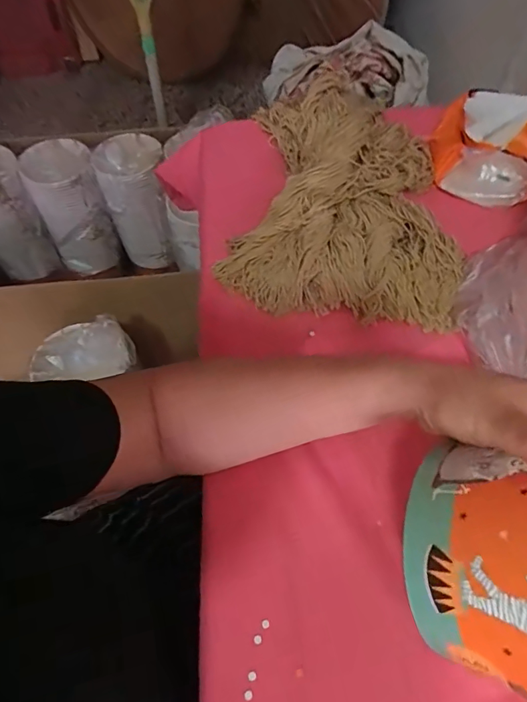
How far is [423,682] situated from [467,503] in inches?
6.18

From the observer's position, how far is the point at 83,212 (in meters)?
1.120

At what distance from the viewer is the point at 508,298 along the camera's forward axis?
398mm

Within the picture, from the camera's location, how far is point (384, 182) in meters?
0.478

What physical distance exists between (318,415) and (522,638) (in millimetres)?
161

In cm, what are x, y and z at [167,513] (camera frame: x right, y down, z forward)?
(-11.7, 19.8, 55.4)

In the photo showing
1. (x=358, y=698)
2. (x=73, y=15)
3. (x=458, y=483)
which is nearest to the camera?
(x=458, y=483)

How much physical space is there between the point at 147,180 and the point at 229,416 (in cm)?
86.6

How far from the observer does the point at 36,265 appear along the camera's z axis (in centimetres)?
120.0

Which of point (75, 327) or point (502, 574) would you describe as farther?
point (75, 327)

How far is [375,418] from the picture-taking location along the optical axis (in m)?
0.305

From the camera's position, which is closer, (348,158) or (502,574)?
(502,574)

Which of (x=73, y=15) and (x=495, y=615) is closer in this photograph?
(x=495, y=615)

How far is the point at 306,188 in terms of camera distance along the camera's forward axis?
0.473 m

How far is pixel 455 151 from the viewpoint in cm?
54.9

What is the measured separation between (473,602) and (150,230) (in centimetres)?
112.1

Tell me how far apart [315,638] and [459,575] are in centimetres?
14.2

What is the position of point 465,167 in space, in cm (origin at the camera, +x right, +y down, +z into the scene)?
(24.0, -21.8, 54.0)

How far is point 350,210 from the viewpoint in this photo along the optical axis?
0.479 metres

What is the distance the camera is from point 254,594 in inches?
12.94

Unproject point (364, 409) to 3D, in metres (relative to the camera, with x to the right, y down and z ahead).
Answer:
(0.068, 0.039, 0.304)

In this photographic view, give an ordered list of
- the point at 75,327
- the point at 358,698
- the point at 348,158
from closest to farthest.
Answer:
the point at 358,698 → the point at 348,158 → the point at 75,327

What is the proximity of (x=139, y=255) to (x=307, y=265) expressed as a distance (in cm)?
91.4
